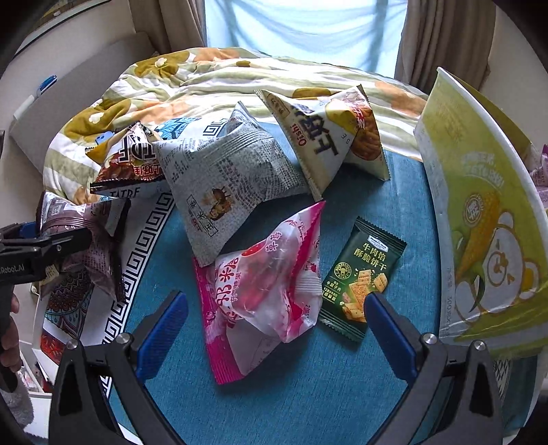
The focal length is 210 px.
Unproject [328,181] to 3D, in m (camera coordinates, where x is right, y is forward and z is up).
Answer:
(0.046, 0.172, 0.044)

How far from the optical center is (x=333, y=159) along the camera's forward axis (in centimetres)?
16.0

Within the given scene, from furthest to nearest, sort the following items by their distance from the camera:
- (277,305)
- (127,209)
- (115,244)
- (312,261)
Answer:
(127,209) → (115,244) → (312,261) → (277,305)

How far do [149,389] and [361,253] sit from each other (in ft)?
0.68

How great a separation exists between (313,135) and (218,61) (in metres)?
0.99

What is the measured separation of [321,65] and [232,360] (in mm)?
1085

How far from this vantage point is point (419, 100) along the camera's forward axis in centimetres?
56.4

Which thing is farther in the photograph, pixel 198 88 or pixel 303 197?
pixel 198 88

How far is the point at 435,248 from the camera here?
0.16 meters

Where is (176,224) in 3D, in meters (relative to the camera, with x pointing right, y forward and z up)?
(-0.093, 0.183, 0.008)

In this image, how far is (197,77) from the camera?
2.275 feet

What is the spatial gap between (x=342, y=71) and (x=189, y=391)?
41.11 inches

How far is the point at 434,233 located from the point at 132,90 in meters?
1.07

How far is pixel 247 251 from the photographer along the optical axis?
0.403ft

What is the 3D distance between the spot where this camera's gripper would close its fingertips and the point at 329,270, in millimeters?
51

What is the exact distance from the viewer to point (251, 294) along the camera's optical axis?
0.10 metres

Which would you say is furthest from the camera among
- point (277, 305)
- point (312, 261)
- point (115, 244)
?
point (115, 244)

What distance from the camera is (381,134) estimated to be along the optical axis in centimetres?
47.2

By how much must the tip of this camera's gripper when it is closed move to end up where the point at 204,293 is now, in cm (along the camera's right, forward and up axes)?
(-5.3, 1.5, -0.8)

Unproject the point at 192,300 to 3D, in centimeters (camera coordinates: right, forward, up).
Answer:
(-6.5, 15.1, -5.2)

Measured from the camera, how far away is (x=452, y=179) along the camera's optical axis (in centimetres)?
13.8

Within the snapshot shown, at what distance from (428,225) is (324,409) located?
7.60 inches

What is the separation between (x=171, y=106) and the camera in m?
0.62

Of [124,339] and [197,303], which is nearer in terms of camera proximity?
[124,339]

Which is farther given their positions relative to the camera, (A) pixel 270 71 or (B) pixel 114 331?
(A) pixel 270 71

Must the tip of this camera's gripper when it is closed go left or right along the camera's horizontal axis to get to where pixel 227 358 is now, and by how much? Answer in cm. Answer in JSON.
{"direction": "left", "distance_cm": 3.3}

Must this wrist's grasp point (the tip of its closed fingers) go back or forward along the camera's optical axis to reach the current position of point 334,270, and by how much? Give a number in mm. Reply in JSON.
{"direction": "forward", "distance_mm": 24}
